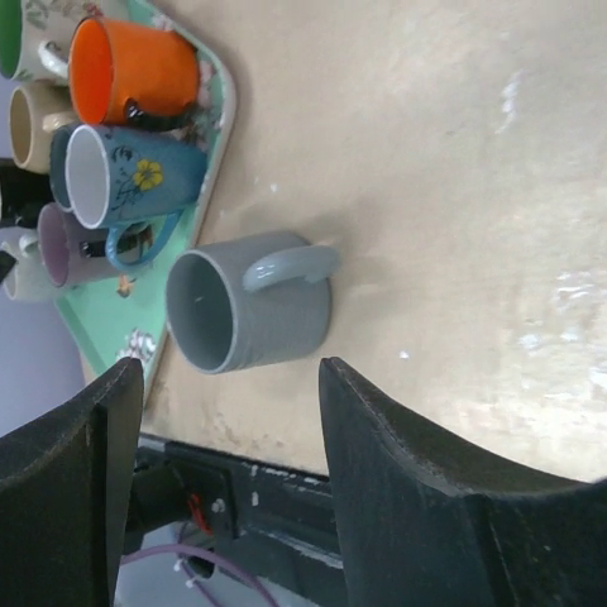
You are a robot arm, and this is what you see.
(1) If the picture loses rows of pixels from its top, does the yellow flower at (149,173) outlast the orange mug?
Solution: yes
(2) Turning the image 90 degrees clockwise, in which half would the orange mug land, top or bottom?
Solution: top
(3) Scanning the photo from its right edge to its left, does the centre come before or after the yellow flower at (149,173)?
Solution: before
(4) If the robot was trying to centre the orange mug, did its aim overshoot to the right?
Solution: yes
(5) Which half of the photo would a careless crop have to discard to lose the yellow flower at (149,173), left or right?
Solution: left
